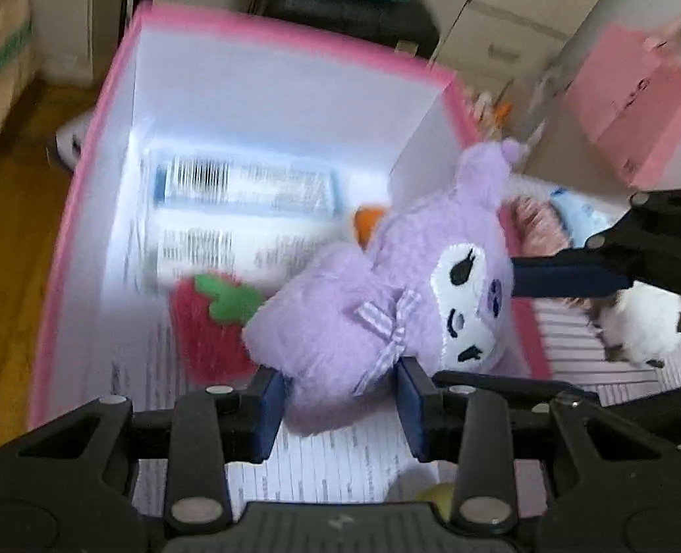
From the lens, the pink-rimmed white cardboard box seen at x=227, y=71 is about 28.1 cm away.
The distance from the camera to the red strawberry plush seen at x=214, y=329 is 24.0 cm.
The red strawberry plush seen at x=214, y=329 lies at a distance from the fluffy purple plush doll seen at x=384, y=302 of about 11.5 cm.
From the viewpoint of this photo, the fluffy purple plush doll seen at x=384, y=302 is 15.5 cm away.
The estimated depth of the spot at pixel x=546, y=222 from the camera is 37.7 cm.
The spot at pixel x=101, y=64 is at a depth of 113.6 cm.
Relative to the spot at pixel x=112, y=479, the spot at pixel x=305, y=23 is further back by 69.9 cm.
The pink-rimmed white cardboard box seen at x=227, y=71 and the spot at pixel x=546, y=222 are 26.9 cm apart.
